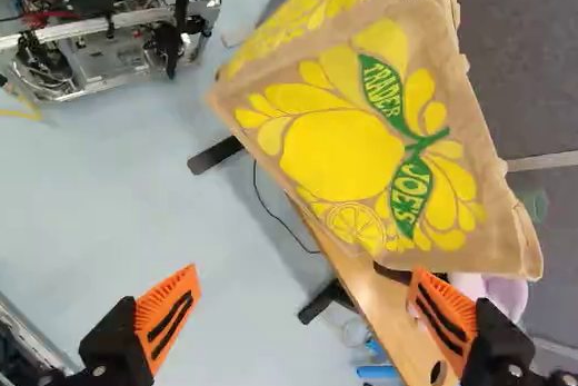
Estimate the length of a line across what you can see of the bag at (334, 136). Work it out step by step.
Physical span ≈ 31.8 cm
Edge pixels: (255, 157), (476, 101)
Span in the image = √((476 - 255)² + (157 - 101)²) = 228 px
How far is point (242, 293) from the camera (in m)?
1.15
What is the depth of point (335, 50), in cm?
28.2
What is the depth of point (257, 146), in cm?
44.3
